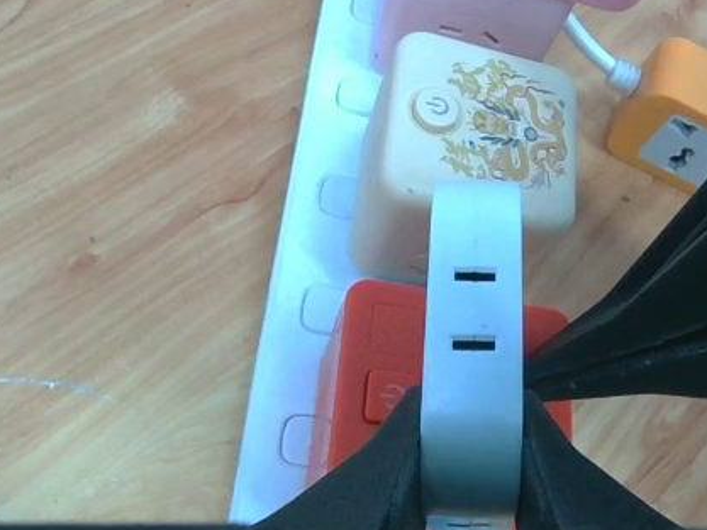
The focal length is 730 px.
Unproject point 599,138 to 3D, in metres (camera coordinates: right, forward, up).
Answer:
(0.110, 0.319, 0.057)

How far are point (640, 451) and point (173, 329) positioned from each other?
6.95 inches

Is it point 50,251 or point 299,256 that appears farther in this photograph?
point 50,251

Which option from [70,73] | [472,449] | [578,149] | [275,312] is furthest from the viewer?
[578,149]

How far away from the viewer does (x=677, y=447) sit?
26.7cm

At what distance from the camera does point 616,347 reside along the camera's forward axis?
0.455 feet

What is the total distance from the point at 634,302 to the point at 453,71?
0.330 feet

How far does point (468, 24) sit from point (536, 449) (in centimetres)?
17.0

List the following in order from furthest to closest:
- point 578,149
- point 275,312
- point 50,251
point 578,149, point 50,251, point 275,312

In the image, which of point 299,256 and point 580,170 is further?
point 580,170

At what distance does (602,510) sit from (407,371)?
9.6 centimetres

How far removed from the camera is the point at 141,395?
25.1 centimetres

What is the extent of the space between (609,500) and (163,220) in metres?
0.219

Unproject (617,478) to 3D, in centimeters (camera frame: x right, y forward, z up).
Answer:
(9.9, 26.0, -8.0)

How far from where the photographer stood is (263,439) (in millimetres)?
228

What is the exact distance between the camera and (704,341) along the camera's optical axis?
0.124 meters

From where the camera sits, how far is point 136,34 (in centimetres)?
30.4

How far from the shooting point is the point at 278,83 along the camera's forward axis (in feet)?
1.000

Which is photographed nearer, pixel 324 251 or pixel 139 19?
pixel 324 251

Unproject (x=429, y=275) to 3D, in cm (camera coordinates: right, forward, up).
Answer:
(1.3, 12.5, -0.2)

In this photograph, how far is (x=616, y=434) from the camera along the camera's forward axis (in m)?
0.266

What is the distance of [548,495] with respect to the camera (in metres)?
0.087

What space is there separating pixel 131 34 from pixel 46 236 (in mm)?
88
